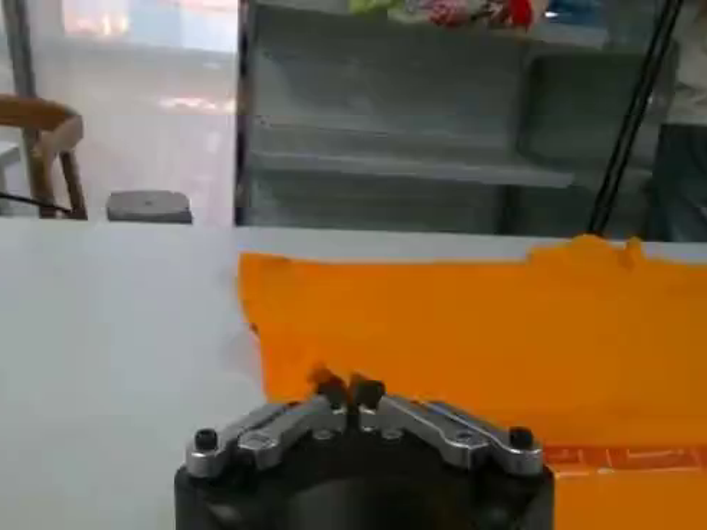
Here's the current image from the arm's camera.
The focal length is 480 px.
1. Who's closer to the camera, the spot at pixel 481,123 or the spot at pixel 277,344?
The spot at pixel 277,344.
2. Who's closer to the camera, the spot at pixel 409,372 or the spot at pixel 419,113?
The spot at pixel 409,372.
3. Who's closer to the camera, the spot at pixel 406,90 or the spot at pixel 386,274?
The spot at pixel 386,274.
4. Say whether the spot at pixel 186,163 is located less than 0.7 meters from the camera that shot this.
No.
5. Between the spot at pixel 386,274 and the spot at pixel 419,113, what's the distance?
1.25 meters.
